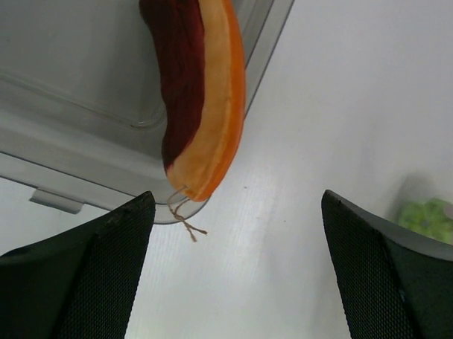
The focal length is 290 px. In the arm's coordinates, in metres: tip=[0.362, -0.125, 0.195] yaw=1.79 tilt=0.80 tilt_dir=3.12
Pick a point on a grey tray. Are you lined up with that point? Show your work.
Grey tray: pixel (75, 71)
Spot straight below the gripper: (214, 173)
Offset right in the image ~ -0.120 m
Offset up in the image ~ 0.088 m
Image right, in the arm's axes = (cos(yaw), sin(yaw)) = (cos(1.79), sin(1.79)) = (-0.217, 0.976)
Image up, in the arm's axes = (-sin(yaw), cos(yaw)) = (-0.976, -0.217)
Move = offset right * image right + offset up * image up = -0.120 * (-0.217, 0.976) + 0.088 * (-0.976, -0.217) = (-0.060, -0.136) m
Goal = tip + move = (0.362, -0.125) + (-0.060, -0.136) = (0.302, -0.261) m
Distance to move = sqrt((-0.060)**2 + (-0.136)**2) = 0.149 m
Lined up (within 0.02 m)? 0.149 >= 0.02, so no
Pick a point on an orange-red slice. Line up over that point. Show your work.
Orange-red slice: pixel (197, 86)
Spot straight below the gripper: (214, 173)
Offset right in the image ~ -0.008 m
Offset up in the image ~ 0.064 m
Image right, in the arm's axes = (cos(yaw), sin(yaw)) = (cos(1.79), sin(1.79)) = (-0.217, 0.976)
Image up, in the arm's axes = (-sin(yaw), cos(yaw)) = (-0.976, -0.217)
Move = offset right * image right + offset up * image up = -0.008 * (-0.217, 0.976) + 0.064 * (-0.976, -0.217) = (-0.061, -0.022) m
Goal = tip + move = (0.362, -0.125) + (-0.061, -0.022) = (0.301, -0.147) m
Distance to move = sqrt((-0.061)**2 + (-0.022)**2) = 0.065 m
Already lined up (within 0.02 m)? 0.065 >= 0.02, so no
